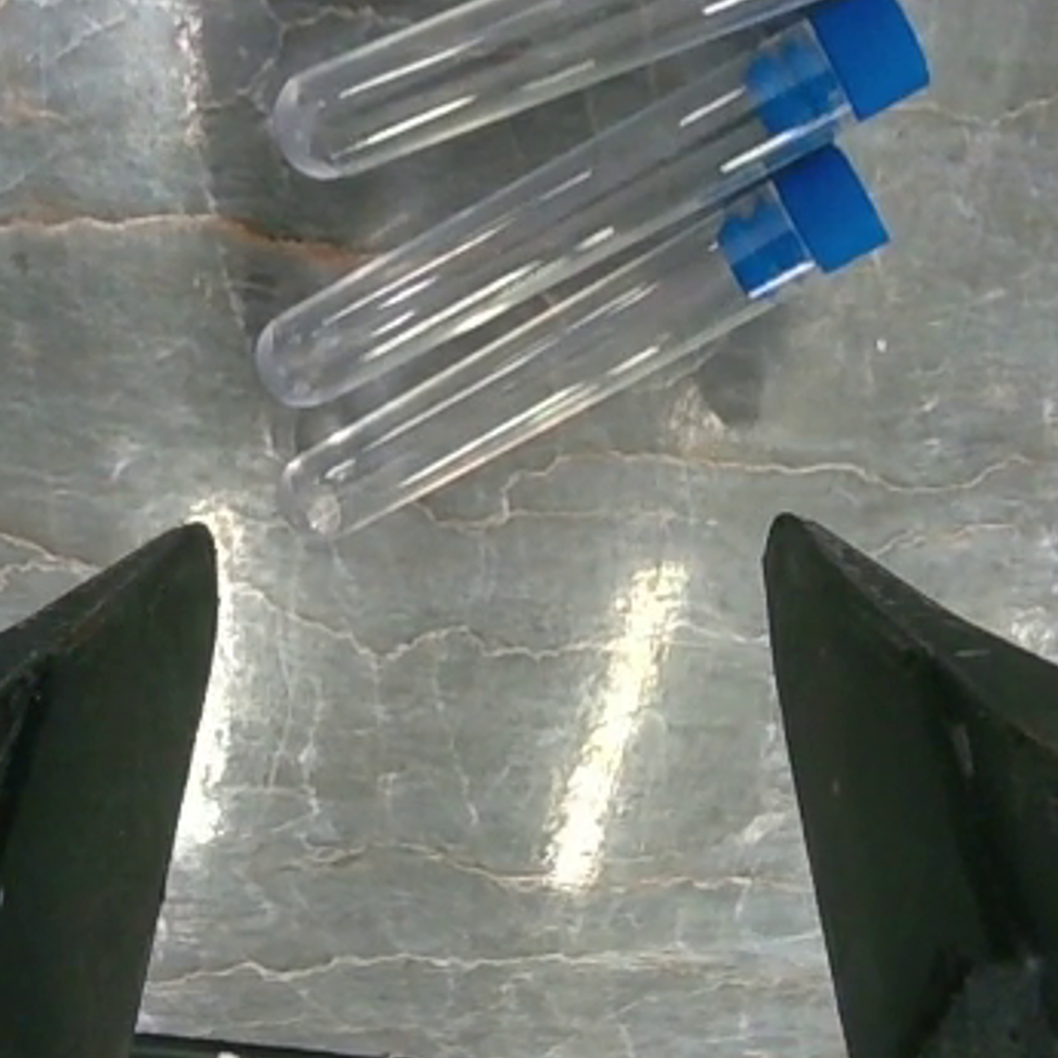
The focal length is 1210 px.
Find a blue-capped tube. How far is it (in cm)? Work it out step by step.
Pixel: (713, 277)
Endpoints: (288, 519), (862, 188)
Size in the image = sqrt((862 - 288)^2 + (519 - 188)^2) = 663 px
Real size ≈ 8.9 cm
Distance = focal length * real size / size in the image = 1210 * 8.9 / 663 = 16.2 cm
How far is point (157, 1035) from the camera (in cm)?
24.2
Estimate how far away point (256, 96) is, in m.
0.138
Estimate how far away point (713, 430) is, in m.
0.162
